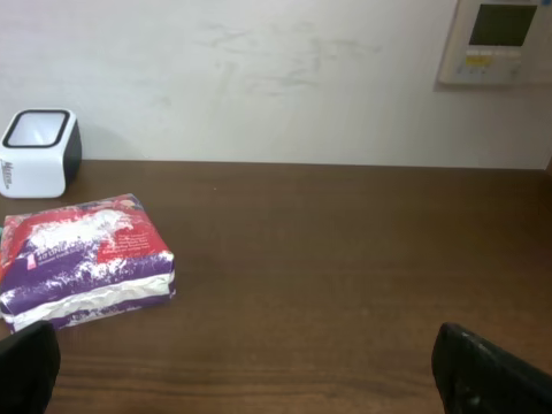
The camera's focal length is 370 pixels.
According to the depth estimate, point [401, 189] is 573 mm from the camera.
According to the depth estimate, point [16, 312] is 259 mm from the camera.
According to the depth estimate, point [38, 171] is 450 mm from the camera.
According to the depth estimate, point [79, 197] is 479 mm from the camera.
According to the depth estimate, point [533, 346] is 328 mm from the camera.
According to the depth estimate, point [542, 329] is 347 mm from the camera.
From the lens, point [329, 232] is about 453 mm away.
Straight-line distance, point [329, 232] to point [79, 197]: 330 mm.
